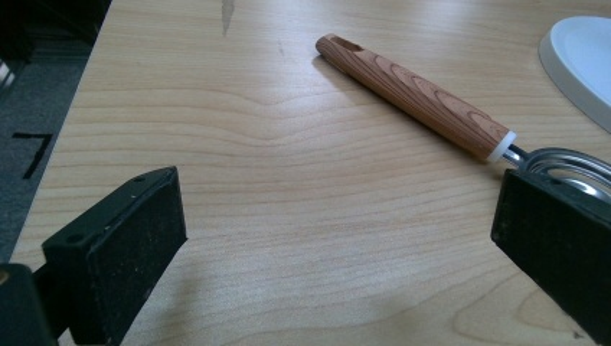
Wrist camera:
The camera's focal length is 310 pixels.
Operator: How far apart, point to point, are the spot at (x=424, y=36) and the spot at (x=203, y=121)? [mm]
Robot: Around 185 millimetres
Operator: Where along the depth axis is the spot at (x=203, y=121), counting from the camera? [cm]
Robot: Around 15.2 centimetres
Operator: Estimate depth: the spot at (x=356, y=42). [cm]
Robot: Around 21.9 centimetres
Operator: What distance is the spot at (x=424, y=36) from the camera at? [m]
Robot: Around 0.240 metres
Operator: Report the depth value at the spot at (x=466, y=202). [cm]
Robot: Around 14.6 centimetres
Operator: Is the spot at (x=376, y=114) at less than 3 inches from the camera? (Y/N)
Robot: N
